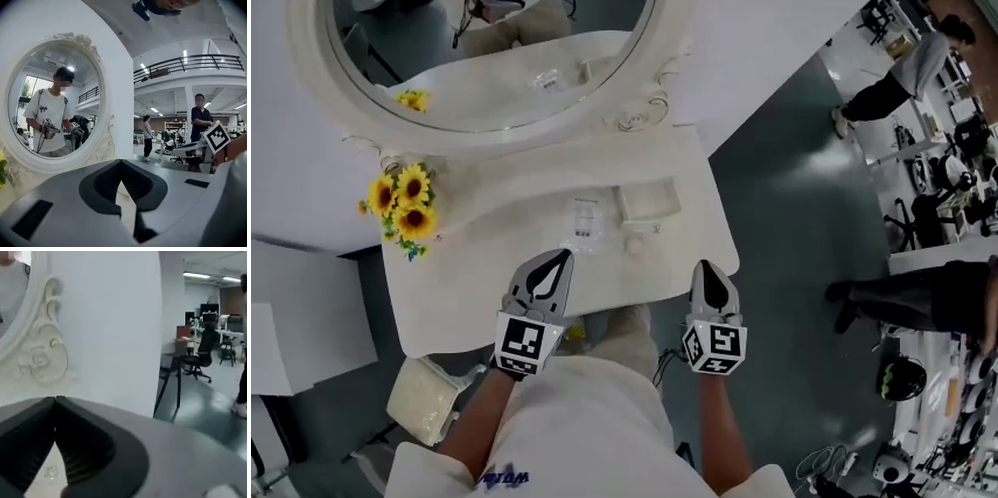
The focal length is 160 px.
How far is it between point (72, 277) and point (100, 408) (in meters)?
0.41

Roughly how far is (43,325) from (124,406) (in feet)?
1.34

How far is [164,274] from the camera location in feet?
10.55

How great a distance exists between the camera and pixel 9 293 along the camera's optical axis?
323mm

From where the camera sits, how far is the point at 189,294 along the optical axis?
397.5cm

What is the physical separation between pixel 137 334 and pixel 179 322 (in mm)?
3661

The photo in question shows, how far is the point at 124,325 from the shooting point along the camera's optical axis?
510mm

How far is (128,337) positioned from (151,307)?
13.7 centimetres

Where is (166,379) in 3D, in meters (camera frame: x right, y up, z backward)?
(0.447, -0.056, -1.787)

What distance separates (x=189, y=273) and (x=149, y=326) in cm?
420.3

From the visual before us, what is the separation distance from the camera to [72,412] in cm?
9.4

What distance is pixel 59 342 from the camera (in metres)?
0.41

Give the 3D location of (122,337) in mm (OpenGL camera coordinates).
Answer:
(-2, 117, -518)

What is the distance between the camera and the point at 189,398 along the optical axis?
7.680ft

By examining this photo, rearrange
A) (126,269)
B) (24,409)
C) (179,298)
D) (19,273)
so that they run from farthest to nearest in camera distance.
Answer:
1. (179,298)
2. (126,269)
3. (19,273)
4. (24,409)

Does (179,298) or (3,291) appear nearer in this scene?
(3,291)

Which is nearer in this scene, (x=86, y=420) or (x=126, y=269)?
(x=86, y=420)

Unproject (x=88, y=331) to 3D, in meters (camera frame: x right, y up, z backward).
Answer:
(-0.099, 0.125, -0.453)

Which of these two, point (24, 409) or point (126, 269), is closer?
point (24, 409)

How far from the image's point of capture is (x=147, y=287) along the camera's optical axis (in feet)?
1.67

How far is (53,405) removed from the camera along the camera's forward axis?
102mm

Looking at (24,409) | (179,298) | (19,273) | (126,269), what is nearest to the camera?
(24,409)

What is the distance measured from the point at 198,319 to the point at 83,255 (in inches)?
176.26
